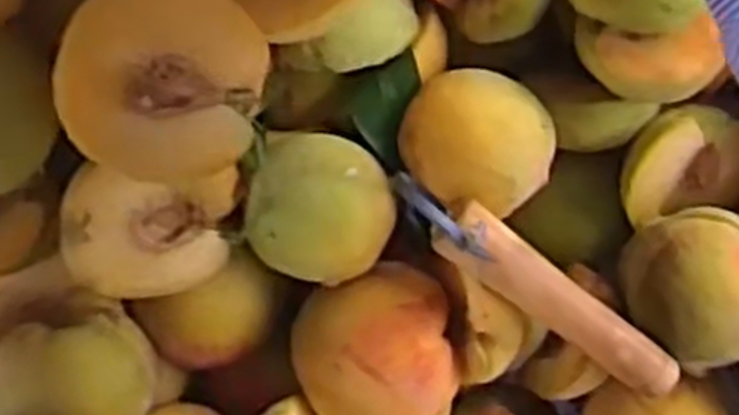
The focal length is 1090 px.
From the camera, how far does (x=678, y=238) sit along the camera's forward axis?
0.430m

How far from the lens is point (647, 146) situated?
448mm

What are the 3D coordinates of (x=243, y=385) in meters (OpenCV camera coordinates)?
(-0.052, 0.075, 0.467)

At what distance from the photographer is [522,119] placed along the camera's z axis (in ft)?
1.383

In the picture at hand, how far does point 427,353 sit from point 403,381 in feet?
0.047

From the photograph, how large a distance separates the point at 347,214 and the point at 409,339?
0.055 meters

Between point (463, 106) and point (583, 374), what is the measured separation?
0.396 feet

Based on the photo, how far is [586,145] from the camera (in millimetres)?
454

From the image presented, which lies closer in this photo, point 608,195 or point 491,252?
point 491,252

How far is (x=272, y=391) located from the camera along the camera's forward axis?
1.531 feet

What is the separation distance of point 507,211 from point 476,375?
0.222ft

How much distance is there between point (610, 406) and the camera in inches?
17.67

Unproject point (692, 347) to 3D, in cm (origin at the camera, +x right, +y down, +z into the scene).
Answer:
(13.0, 5.6, 42.8)

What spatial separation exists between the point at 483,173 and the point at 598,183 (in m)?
0.068

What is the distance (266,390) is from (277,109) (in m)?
0.123

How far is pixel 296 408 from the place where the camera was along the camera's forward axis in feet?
1.458

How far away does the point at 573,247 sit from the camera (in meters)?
0.463

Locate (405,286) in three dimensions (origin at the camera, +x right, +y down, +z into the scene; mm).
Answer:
(15, 31, 437)

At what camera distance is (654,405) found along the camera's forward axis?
0.441 metres

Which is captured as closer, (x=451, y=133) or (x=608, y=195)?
(x=451, y=133)
